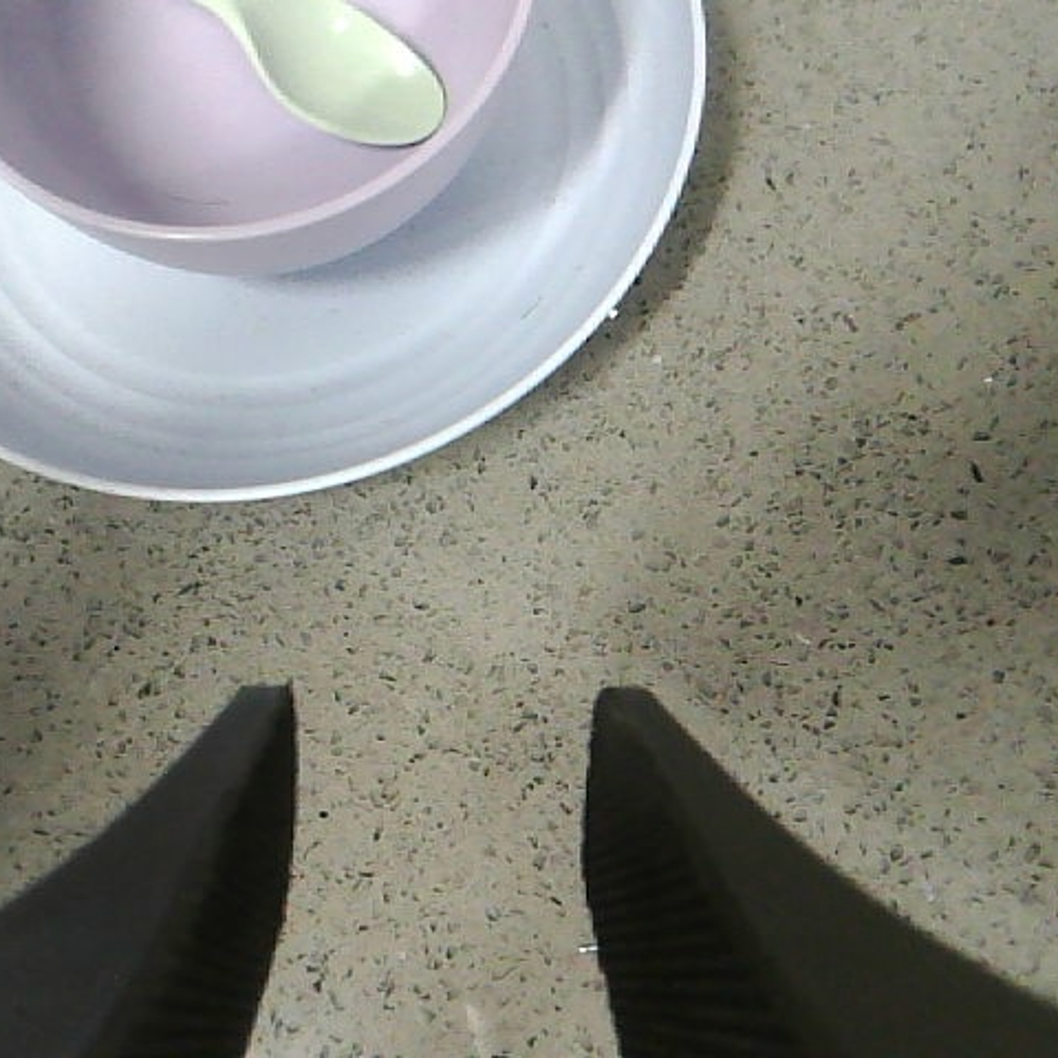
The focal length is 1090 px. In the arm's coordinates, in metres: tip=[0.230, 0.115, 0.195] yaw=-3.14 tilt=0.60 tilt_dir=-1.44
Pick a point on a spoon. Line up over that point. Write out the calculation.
Spoon: pixel (325, 56)
Spot straight below the gripper: (487, 763)
Gap right in the picture ≈ -0.042 m
Gap up in the picture ≈ 0.170 m
Picture right, in the arm's axes = (cos(yaw), sin(yaw)) = (cos(-3.14), sin(-3.14)) = (-1.000, -0.002)
Picture up, in the arm's axes = (-sin(yaw), cos(yaw)) = (0.002, -1.000)
Move = gap right × picture right + gap up × picture up = -0.042 × (-1.000, -0.002) + 0.170 × (0.002, -1.000) = (0.042, -0.170) m
Goal = tip + move = (0.230, 0.115) + (0.042, -0.170) = (0.272, -0.055) m
Distance to move = √(0.042² + (-0.170)²) = 0.175 m
Lined up before moving (within 0.02 m)? 0.175 ≥ 0.02, so no
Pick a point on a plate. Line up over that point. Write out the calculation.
Plate: pixel (113, 373)
Spot straight below the gripper: (487, 763)
Gap right in the picture ≈ -0.091 m
Gap up in the picture ≈ 0.090 m
Picture right, in the arm's axes = (cos(yaw), sin(yaw)) = (cos(-3.14), sin(-3.14)) = (-1.000, -0.002)
Picture up, in the arm's axes = (-sin(yaw), cos(yaw)) = (0.002, -1.000)
Move = gap right × picture right + gap up × picture up = -0.091 × (-1.000, -0.002) + 0.090 × (0.002, -1.000) = (0.091, -0.090) m
Goal = tip + move = (0.230, 0.115) + (0.091, -0.090) = (0.321, 0.025) m
Distance to move = √(0.091² + (-0.090)²) = 0.128 m
Lined up before moving (within 0.02 m)? 0.128 ≥ 0.02, so no
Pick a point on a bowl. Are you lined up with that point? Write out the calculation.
Bowl: pixel (124, 111)
Spot straight below the gripper: (487, 763)
Gap right in the picture ≈ -0.094 m
Gap up in the picture ≈ 0.160 m
Picture right, in the arm's axes = (cos(yaw), sin(yaw)) = (cos(-3.14), sin(-3.14)) = (-1.000, -0.002)
Picture up, in the arm's axes = (-sin(yaw), cos(yaw)) = (0.002, -1.000)
Move = gap right × picture right + gap up × picture up = -0.094 × (-1.000, -0.002) + 0.160 × (0.002, -1.000) = (0.094, -0.160) m
Goal = tip + move = (0.230, 0.115) + (0.094, -0.160) = (0.324, -0.045) m
Distance to move = √(0.094² + (-0.160)²) = 0.186 m
Lined up (within 0.02 m)? 0.186 ≥ 0.02, so no
